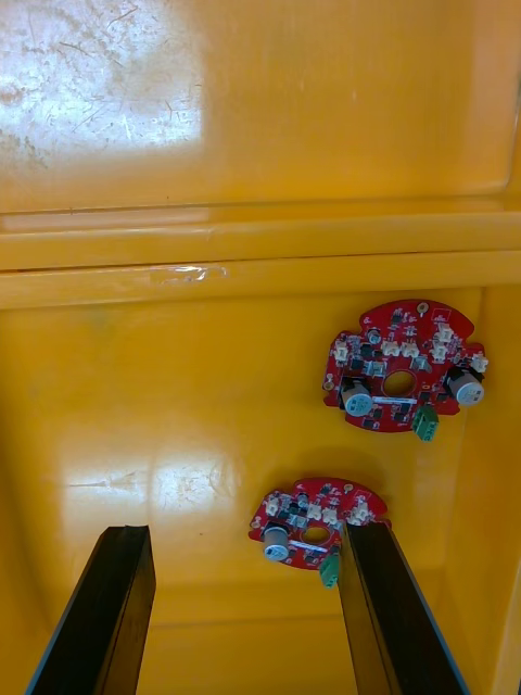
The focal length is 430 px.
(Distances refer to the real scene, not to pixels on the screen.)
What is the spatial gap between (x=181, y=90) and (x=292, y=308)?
0.410ft

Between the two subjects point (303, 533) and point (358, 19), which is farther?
point (303, 533)

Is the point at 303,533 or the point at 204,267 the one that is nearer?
the point at 204,267

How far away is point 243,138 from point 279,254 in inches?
3.21

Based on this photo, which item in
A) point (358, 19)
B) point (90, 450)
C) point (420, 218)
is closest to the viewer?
point (420, 218)

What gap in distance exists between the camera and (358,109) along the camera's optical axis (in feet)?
0.696

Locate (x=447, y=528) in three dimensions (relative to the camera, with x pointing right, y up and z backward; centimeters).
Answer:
(14.1, -13.6, -30.1)

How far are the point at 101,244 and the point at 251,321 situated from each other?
101mm

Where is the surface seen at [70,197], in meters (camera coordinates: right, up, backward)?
(-0.094, 0.073, -0.222)

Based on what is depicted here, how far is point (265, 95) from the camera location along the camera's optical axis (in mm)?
209

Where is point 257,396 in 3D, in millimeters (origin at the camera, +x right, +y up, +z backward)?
(5, -37, -262)

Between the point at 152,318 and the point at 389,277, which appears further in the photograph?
the point at 152,318

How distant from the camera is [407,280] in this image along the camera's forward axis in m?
0.176

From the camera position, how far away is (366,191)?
22.5 cm

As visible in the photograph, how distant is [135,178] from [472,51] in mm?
178

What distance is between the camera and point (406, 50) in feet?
0.670

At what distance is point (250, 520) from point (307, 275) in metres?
0.194

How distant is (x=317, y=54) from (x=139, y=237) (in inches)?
5.05

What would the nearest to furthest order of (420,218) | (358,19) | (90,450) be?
1. (420,218)
2. (358,19)
3. (90,450)

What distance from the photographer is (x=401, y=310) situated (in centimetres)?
23.3

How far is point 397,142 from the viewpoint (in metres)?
0.218

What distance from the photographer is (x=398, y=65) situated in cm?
20.6

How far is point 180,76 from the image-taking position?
206 millimetres
